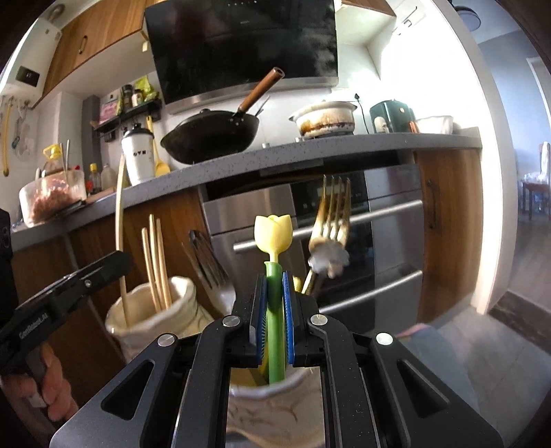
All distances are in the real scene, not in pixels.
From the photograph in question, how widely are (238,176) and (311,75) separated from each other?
0.800 meters

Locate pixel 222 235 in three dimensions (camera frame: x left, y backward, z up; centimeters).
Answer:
(12.1, -46.8, -1.7)

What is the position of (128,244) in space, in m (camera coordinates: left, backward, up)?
(0.371, -0.443, -0.041)

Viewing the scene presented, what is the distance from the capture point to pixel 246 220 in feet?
1.545

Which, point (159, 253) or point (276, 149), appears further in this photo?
point (276, 149)

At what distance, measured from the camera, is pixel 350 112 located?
0.671 meters

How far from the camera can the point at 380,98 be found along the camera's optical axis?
984mm

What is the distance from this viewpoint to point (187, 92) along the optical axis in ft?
2.659

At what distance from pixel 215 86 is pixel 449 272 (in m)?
1.296

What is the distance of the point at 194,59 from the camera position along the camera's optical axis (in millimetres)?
697

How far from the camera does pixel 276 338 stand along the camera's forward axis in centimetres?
10.8

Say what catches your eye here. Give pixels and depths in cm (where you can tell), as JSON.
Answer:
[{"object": "long pale handle", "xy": [121, 241]}, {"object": "white ceramic holder", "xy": [272, 410], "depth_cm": 8.7}, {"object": "gold fork", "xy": [332, 214]}, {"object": "tulip-topped utensil", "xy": [274, 234], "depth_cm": 15.2}]

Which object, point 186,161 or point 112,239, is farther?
point 186,161

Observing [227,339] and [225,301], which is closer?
[227,339]

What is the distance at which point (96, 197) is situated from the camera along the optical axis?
38.8 centimetres

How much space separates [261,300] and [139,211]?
466mm

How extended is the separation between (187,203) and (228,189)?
0.101 meters

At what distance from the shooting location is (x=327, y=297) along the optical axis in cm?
53.2
